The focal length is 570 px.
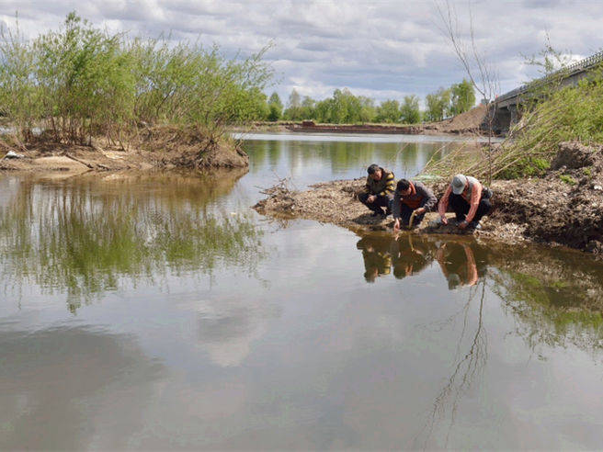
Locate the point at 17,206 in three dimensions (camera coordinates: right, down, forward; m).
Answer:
(-6.47, -0.45, 12.91)

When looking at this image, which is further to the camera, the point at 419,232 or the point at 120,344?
the point at 419,232

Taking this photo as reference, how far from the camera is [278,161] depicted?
28371mm

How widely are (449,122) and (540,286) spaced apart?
6960 millimetres

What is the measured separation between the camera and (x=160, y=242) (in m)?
9.63

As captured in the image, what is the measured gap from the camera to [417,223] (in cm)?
1116

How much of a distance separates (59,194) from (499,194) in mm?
11096

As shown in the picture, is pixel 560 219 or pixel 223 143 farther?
pixel 223 143

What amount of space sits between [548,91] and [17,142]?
18918 millimetres

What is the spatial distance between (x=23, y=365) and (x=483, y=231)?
8.20 meters

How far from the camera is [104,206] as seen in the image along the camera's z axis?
13313mm

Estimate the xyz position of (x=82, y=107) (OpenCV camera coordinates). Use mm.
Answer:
(-8717, -4697, 22566)

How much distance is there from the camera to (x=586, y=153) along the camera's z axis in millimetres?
11761

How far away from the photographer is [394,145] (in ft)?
157

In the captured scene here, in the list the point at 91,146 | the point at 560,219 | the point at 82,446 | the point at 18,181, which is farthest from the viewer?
the point at 91,146

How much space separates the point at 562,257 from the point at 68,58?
19.5 meters

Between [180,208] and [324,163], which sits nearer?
[180,208]

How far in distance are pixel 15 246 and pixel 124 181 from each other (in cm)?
996

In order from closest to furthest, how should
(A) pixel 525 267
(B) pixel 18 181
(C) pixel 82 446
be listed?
(C) pixel 82 446 → (A) pixel 525 267 → (B) pixel 18 181

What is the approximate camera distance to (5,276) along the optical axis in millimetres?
7328

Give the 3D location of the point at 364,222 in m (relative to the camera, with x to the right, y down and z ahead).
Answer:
(1.30, -0.07, 11.75)

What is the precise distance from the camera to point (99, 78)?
871 inches

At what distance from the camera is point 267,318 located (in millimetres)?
6120
